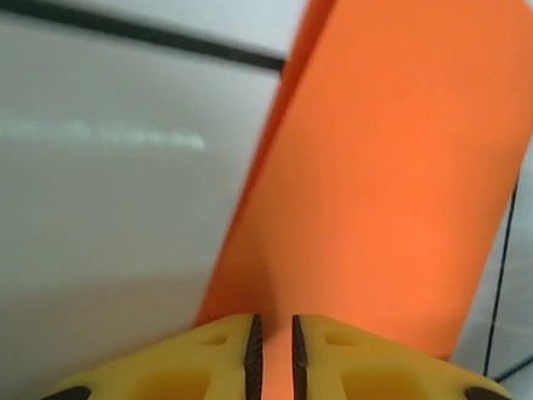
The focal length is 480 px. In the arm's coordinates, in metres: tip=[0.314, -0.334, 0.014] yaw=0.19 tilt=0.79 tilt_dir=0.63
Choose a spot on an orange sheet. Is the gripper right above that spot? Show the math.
Orange sheet: at (399, 131)
Spot straight below the gripper: (262, 327)
Gap right in the image: about 0.044 m
Gap up in the image: about 0.037 m
Image right, in the arm's axes = (cos(yaw), sin(yaw)) = (cos(0.19), sin(0.19)) = (0.982, 0.189)
Image up, in the arm's axes = (-sin(yaw), cos(yaw)) = (-0.189, 0.982)
Move = gap right * image right + gap up * image up = 0.044 * (0.982, 0.189) + 0.037 * (-0.189, 0.982) = (0.036, 0.045) m
Goal = tip + move = (0.314, -0.334) + (0.036, 0.045) = (0.350, -0.289) m
Distance to move = sqrt(0.036^2 + 0.045^2) = 0.058 m
Lined up (within 0.02 m)? 0.058 >= 0.02, so no
